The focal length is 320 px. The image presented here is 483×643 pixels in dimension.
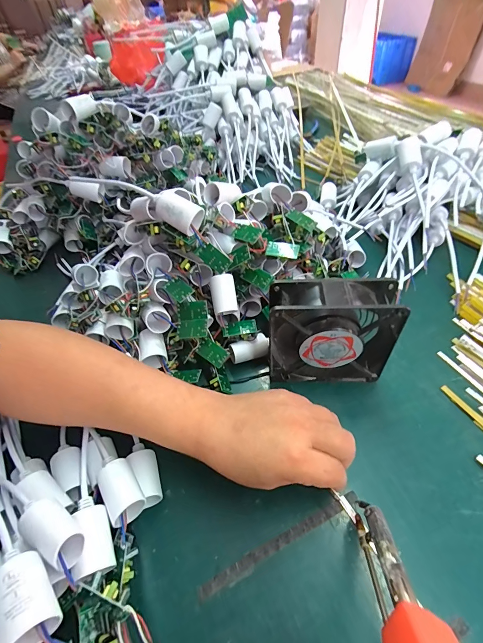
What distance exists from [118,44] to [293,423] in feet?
4.069

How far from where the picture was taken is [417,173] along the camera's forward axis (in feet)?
1.618

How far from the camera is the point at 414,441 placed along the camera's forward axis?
31.3 centimetres

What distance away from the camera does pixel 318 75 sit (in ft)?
4.120

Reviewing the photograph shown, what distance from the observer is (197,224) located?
13.18 inches

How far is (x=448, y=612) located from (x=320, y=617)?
0.301 ft

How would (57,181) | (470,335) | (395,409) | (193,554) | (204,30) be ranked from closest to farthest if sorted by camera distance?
(193,554) → (395,409) → (470,335) → (57,181) → (204,30)

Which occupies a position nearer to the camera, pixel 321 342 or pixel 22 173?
pixel 321 342

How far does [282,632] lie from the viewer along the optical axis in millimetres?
229

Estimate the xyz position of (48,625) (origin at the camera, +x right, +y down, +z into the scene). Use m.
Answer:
(-0.113, 0.179, 0.188)

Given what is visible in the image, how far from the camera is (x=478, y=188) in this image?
0.484 metres

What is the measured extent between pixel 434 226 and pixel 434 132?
14.9 cm

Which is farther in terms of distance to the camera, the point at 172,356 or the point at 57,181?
the point at 57,181

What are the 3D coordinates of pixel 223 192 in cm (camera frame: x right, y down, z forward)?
(-2.1, -15.4, 38.2)

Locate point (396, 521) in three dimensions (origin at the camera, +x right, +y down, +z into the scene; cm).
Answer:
(13.0, 16.8, 26.9)

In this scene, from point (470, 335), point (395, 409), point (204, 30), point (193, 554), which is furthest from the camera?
point (204, 30)

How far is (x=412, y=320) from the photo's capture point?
0.411 metres

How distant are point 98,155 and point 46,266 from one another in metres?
0.204

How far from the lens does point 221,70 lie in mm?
751

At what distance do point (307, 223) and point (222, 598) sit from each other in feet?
1.228

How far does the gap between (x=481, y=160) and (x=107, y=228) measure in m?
0.599

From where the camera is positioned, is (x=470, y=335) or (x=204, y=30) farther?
(x=204, y=30)

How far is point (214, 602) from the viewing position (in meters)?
0.242
